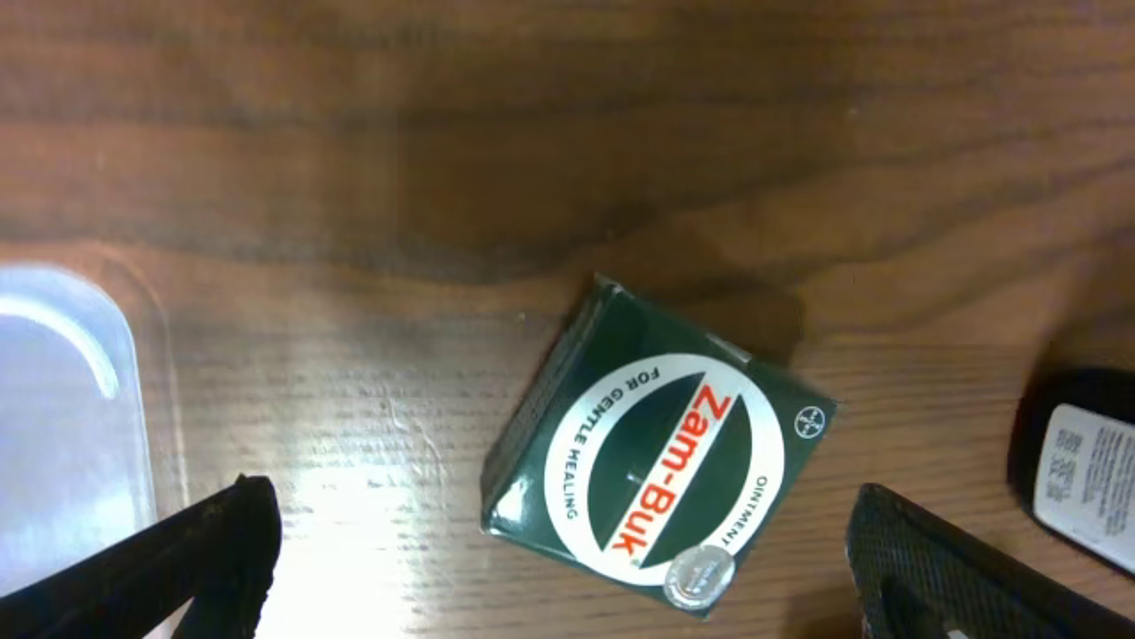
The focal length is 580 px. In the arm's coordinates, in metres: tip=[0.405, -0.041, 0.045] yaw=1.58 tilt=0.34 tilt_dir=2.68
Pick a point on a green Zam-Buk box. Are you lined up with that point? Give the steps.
Green Zam-Buk box: at (657, 435)
Going straight down, the gripper lands at: (540, 461)
Error right in the picture: about 0.026 m
Error up in the picture: about 0.005 m
Picture right, in the arm's axes = (cos(yaw), sin(yaw)) = (cos(1.58), sin(1.58)) = (-0.009, 1.000)
Picture up, in the arm's axes = (-sin(yaw), cos(yaw)) = (-1.000, -0.009)
Move = error right * picture right + error up * picture up = 0.026 * (-0.009, 1.000) + 0.005 * (-1.000, -0.009) = (-0.005, 0.026) m
Goal = tip + move = (0.405, -0.041) + (-0.005, 0.026) = (0.400, -0.015) m
Distance to move = sqrt((-0.005)^2 + 0.026^2) = 0.026 m
Lined up (within 0.02 m)? 0.026 >= 0.02, so no
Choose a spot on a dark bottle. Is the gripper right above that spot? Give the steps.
Dark bottle: at (1077, 465)
Going straight down, the gripper lands at: (540, 461)
Error right in the picture: about 0.146 m
Error up in the picture: about -0.011 m
Picture right, in the arm's axes = (cos(yaw), sin(yaw)) = (cos(1.58), sin(1.58)) = (-0.009, 1.000)
Picture up, in the arm's axes = (-sin(yaw), cos(yaw)) = (-1.000, -0.009)
Move = error right * picture right + error up * picture up = 0.146 * (-0.009, 1.000) + (-0.011) * (-1.000, -0.009) = (0.010, 0.146) m
Goal = tip + move = (0.405, -0.041) + (0.010, 0.146) = (0.415, 0.105) m
Distance to move = sqrt(0.010^2 + 0.146^2) = 0.146 m
Lined up (within 0.02 m)? 0.146 >= 0.02, so no
